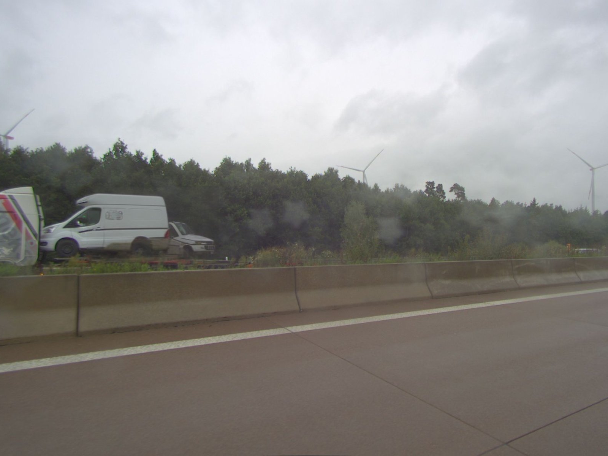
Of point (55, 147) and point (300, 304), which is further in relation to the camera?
point (55, 147)

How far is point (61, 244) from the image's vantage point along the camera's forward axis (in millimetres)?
14892

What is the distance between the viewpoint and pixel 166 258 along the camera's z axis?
54.9ft

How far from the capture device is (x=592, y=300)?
828 centimetres

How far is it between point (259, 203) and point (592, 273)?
156 feet

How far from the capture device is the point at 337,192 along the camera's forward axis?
2532 inches

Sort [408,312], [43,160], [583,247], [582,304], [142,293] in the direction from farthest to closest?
[43,160] → [583,247] → [582,304] → [408,312] → [142,293]

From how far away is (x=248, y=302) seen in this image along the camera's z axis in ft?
21.3

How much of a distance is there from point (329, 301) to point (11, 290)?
4941 mm

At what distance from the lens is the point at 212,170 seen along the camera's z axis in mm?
57326

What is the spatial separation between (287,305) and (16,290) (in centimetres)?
399

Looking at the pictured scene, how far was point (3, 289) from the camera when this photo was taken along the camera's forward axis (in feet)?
16.3

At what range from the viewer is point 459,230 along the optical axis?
11.0 m

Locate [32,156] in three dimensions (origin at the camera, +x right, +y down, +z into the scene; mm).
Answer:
(-33992, -8640, 47635)

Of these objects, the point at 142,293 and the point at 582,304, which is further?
the point at 582,304

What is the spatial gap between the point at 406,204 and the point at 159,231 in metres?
60.0

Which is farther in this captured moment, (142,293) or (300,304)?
(300,304)

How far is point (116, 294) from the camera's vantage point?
558 centimetres

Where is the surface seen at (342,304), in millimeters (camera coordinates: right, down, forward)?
(766, 1471, 7430)

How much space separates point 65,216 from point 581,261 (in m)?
19.1

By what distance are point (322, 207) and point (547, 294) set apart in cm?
5352

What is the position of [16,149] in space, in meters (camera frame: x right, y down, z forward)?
(-37.10, -9.67, 48.97)

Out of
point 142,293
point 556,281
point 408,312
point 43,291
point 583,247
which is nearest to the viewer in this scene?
point 43,291
